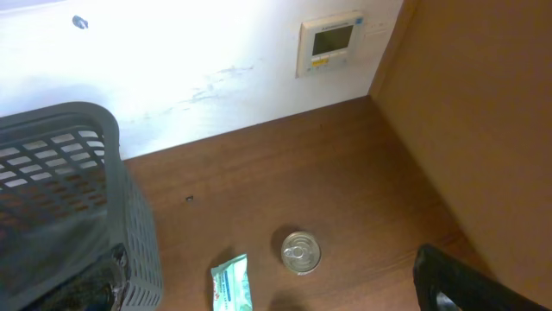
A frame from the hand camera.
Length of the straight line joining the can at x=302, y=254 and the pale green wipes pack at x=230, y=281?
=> about 13.8 centimeters
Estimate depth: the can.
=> about 52.2 centimeters
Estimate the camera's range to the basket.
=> about 53.9 centimeters
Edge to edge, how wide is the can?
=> about 7.4 centimeters
